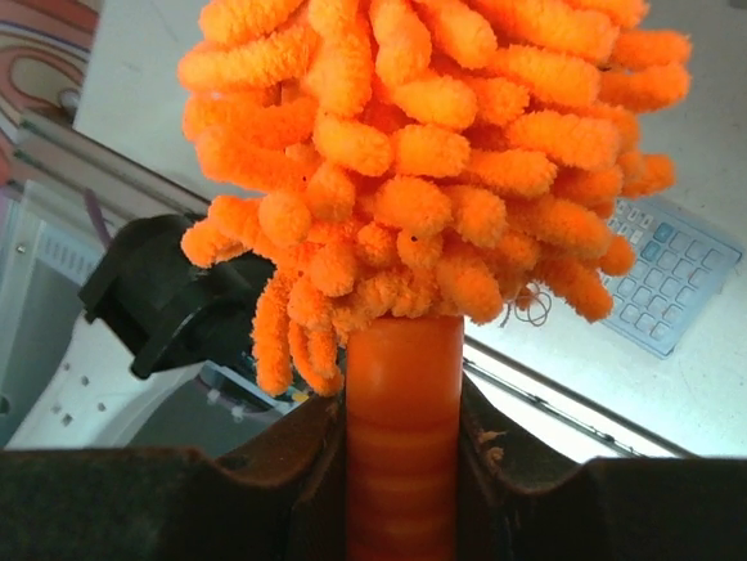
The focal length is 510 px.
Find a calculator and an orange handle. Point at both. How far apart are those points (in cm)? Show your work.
Calculator: pixel (687, 257), depth ≈ 30.9 cm
Orange handle: pixel (404, 363), depth ≈ 10.2 cm
Difference across the image ≈ 17.6 cm
Depth difference = 30.9 - 10.2 = 20.7 cm
Distance = sqrt(difference across the image^2 + depth difference^2) = sqrt(17.6^2 + 20.7^2) = 27.2 cm
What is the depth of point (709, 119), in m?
0.31
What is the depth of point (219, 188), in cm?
42.6
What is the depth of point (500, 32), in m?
0.09
